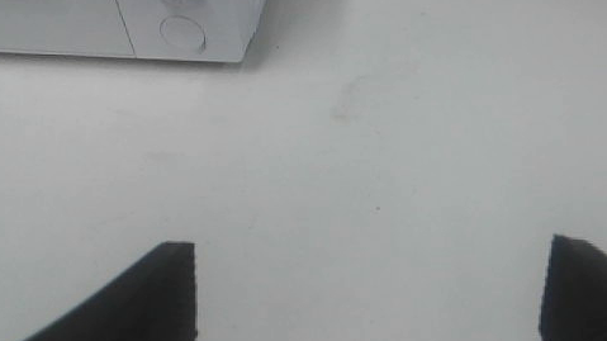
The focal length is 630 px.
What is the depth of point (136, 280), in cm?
9.8
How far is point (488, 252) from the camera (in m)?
0.436
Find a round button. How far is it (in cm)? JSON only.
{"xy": [183, 32], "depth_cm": 51.8}
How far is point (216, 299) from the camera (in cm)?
41.1
